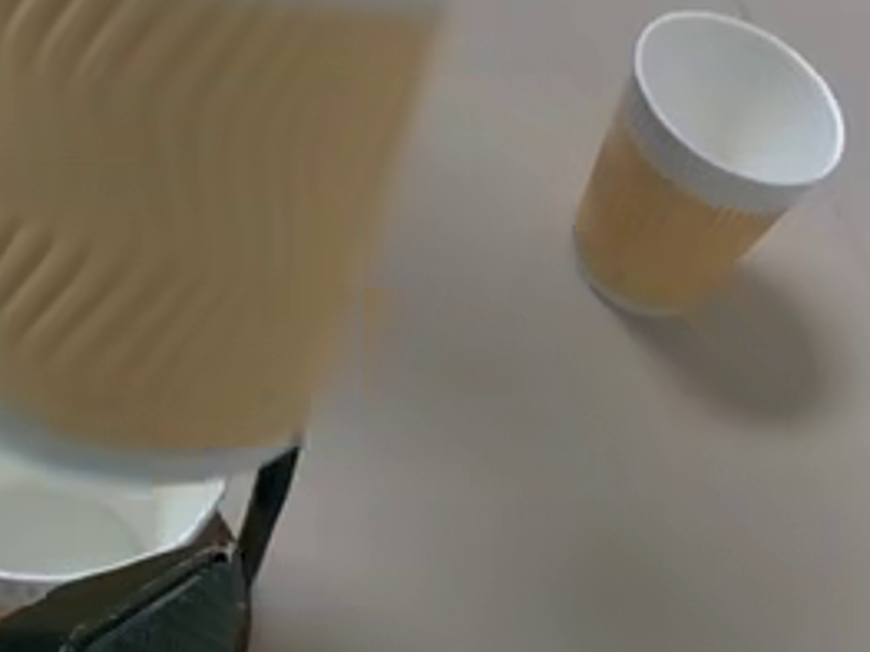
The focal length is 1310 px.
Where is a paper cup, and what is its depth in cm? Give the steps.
Location: (726, 130)
Opposite edges: (664, 313), (762, 31)
Apparent size = sqrt((762 - 664)^2 + (313 - 31)^2) = 299 px
Actual size ≈ 9.8 cm
Depth = focal length * actual size / apparent size = 1310 * 9.8 / 299 = 42.9 cm
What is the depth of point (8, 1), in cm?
15.5
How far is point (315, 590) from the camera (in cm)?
35.7
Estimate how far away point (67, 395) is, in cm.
18.8
